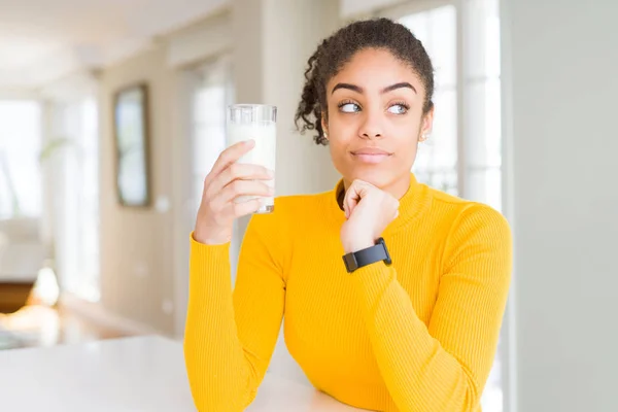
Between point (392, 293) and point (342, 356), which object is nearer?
point (392, 293)

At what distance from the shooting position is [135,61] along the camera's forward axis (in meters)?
6.71

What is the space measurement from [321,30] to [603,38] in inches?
81.7

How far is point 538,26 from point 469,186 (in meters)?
0.81

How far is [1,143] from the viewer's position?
929 centimetres

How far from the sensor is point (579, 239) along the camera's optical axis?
2680mm

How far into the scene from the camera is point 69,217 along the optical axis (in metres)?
8.57

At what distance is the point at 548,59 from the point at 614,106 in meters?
0.38

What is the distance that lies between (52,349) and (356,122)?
3.11ft

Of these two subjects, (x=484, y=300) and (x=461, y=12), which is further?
(x=461, y=12)

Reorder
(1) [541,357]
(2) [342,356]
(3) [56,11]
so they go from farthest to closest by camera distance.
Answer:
1. (3) [56,11]
2. (1) [541,357]
3. (2) [342,356]

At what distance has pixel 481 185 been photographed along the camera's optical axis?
3.26 meters

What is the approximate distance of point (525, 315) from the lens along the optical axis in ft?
9.57

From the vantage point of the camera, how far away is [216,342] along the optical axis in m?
1.16

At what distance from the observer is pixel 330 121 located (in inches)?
48.6

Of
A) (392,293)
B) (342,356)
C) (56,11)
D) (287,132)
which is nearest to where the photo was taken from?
(392,293)

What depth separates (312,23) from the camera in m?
4.34

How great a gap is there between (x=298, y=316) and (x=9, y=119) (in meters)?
9.00

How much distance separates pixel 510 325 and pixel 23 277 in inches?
153

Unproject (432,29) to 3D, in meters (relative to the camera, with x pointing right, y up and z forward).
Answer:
(0.63, 0.90, 3.54)

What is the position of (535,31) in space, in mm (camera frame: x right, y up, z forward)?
(934, 721, 2863)

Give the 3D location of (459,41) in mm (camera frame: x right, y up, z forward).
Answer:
(720, 783, 3305)

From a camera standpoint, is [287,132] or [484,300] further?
[287,132]
